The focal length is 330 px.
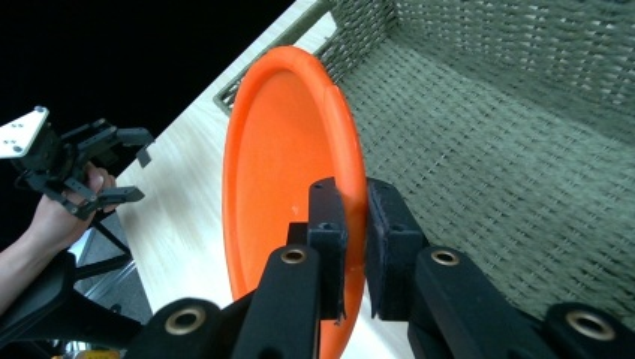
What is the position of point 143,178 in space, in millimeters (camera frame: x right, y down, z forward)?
(-295, -3, 552)

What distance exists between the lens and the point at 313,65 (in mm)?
124

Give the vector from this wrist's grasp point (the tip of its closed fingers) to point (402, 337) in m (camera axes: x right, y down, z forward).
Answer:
(0.066, 0.130, 0.172)

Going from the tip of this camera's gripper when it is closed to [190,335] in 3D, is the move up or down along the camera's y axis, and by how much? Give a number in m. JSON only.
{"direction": "down", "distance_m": 0.017}

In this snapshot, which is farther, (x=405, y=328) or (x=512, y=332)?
(x=405, y=328)

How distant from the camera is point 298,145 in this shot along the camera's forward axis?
0.17 meters

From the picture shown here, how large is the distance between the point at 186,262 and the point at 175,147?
21.4 centimetres

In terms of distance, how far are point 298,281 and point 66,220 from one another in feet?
1.59

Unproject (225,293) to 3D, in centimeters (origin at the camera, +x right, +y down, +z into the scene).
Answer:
(-10.7, 13.4, 38.4)

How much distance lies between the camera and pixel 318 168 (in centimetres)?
16.5

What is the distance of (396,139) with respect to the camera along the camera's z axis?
14.50 inches

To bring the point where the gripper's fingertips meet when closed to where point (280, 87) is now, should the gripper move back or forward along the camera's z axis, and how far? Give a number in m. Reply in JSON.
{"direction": "forward", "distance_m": 0.067}

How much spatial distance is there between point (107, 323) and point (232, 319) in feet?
2.14

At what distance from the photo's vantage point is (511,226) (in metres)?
0.28

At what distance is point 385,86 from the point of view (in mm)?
407

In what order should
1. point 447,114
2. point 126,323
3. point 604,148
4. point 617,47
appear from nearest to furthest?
1. point 617,47
2. point 604,148
3. point 447,114
4. point 126,323

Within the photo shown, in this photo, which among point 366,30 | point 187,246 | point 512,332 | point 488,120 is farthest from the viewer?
point 187,246

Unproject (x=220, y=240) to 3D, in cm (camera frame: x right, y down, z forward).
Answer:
(-12.4, 7.7, 42.2)

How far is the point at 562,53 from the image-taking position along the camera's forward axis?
0.29 m

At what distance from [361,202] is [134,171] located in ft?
1.93

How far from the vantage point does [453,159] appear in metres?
0.33

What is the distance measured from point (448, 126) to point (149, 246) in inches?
17.20

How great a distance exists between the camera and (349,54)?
0.42m

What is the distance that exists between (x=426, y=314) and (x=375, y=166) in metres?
0.30

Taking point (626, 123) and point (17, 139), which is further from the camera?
point (17, 139)

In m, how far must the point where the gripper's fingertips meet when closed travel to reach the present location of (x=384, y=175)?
0.25

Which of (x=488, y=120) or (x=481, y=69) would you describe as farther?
(x=481, y=69)
